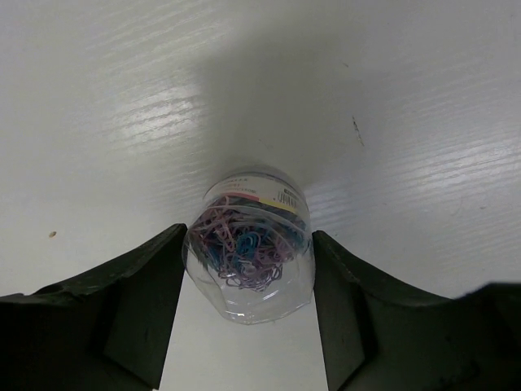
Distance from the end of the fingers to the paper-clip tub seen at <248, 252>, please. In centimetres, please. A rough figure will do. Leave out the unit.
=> 2
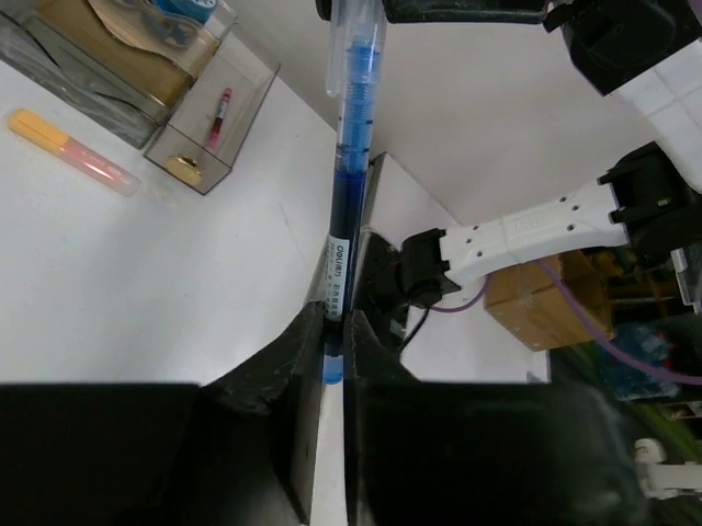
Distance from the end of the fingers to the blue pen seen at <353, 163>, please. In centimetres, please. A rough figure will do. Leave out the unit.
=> 5
